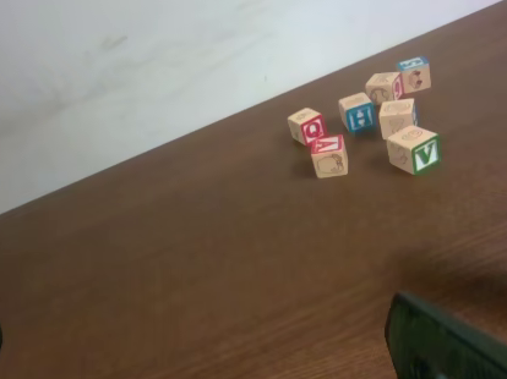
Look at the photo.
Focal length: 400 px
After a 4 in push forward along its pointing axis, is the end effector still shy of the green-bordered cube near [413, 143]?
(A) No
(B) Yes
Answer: B
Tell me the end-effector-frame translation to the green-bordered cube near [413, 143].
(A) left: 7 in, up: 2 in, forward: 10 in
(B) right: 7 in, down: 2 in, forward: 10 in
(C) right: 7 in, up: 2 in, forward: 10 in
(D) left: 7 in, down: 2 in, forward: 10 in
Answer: B
